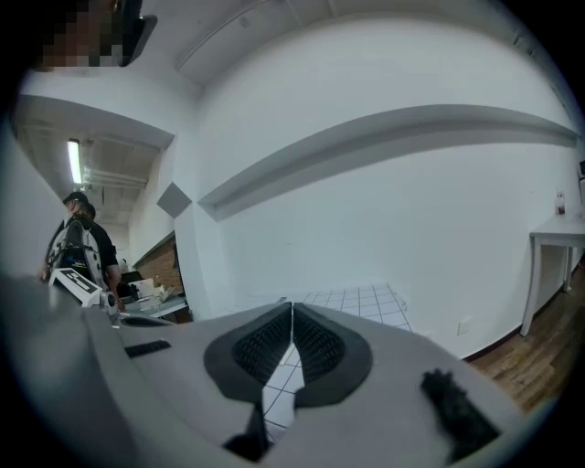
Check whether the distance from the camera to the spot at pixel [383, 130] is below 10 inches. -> No
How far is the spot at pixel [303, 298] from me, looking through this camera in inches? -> Roughly 25.2 inches
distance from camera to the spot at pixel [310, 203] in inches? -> Roughly 27.5 inches
